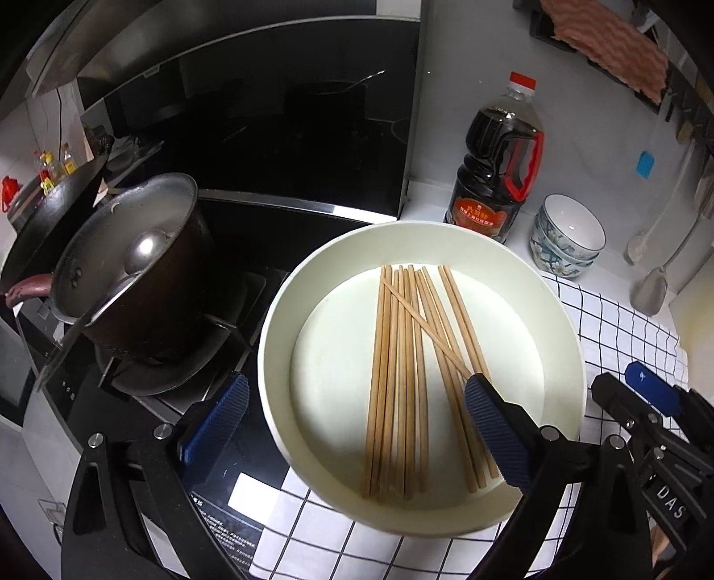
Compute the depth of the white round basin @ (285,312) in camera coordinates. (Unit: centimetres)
23.5 cm
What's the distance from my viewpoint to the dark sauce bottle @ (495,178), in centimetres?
28.3 cm
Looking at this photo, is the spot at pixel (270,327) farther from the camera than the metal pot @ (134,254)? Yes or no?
No
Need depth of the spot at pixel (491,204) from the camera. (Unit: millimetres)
298 mm
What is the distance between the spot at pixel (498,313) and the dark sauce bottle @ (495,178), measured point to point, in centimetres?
16.4 cm
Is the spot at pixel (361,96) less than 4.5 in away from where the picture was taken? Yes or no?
No
